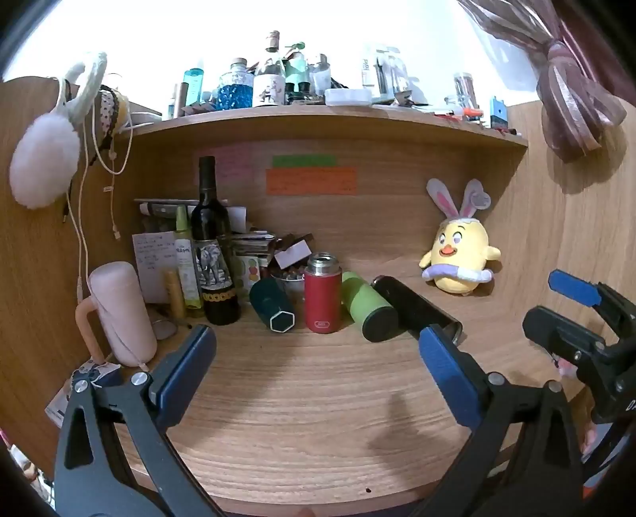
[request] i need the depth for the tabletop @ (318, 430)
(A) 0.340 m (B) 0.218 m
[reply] (B) 0.218 m
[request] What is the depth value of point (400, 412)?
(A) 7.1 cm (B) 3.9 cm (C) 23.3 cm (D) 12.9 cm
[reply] (C) 23.3 cm
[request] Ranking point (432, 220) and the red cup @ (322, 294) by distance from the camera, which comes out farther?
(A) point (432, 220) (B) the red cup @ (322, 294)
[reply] (A) point (432, 220)
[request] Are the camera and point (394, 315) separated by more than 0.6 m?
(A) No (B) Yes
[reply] (A) No
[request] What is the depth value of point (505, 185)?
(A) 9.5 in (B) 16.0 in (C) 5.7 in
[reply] (B) 16.0 in
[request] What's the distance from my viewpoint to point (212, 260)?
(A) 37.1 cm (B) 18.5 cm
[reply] (A) 37.1 cm
